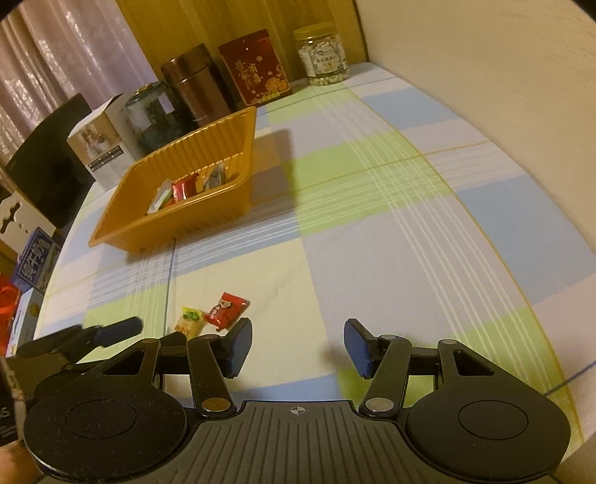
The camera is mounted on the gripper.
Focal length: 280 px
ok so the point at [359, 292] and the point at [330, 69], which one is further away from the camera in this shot The point at [330, 69]
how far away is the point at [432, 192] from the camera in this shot Approximately 27.7 cm
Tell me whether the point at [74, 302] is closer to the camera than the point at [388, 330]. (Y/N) N
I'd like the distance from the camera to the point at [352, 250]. Approximately 26.5 cm
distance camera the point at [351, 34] Approximately 51.5 cm
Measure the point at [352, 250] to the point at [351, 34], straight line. Approximately 60.4 cm
